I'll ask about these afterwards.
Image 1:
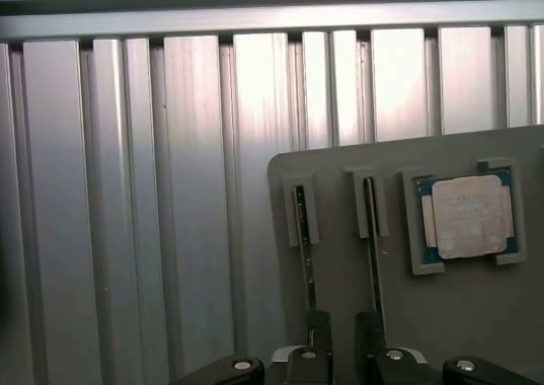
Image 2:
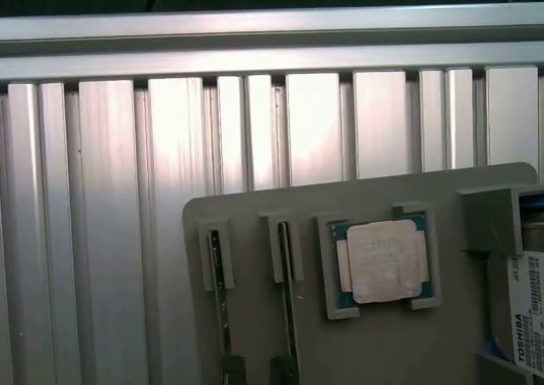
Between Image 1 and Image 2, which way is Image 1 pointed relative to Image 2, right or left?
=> left
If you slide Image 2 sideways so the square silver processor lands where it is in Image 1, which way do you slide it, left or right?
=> right
